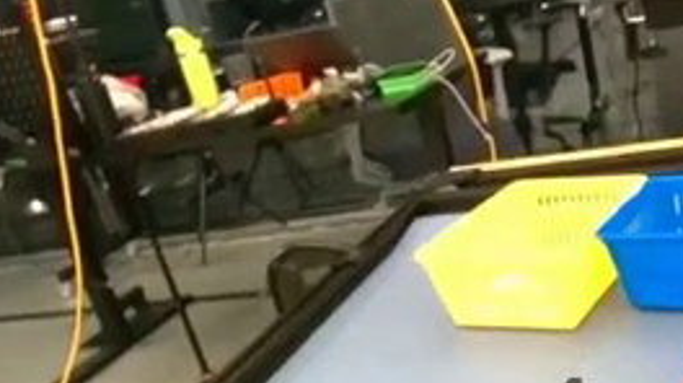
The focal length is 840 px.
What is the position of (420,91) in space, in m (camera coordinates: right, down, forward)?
(0.218, -0.265, 2.281)

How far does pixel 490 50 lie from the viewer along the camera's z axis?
10.693ft

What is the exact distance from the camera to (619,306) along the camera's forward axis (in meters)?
0.521

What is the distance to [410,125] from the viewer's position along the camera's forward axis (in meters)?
2.489

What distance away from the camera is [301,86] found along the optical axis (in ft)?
8.197

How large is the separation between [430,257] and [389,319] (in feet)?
0.274

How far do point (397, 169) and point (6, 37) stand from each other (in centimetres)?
125.4

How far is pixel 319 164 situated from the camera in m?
4.104

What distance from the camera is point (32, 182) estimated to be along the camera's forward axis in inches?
102.51

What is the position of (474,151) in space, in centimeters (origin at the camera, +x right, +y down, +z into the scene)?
(40.4, -12.2, 252.8)

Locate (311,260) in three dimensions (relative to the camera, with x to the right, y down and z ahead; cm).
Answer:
(-2.1, 5.7, 71.1)

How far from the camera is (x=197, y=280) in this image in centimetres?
367.2

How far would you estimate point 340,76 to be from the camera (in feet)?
7.942

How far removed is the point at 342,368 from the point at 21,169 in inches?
85.88

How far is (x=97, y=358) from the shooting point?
10.278 ft
